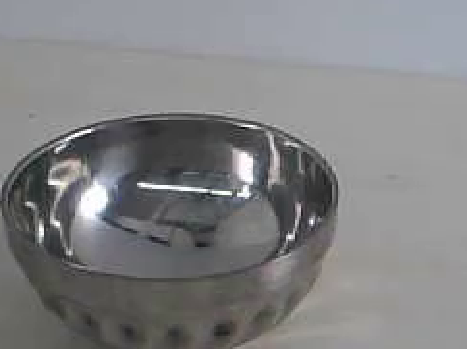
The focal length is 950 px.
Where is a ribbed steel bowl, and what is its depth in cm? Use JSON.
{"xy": [168, 234], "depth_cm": 42.9}
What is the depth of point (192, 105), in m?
0.607
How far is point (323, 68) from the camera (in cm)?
66.7
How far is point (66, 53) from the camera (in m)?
0.666
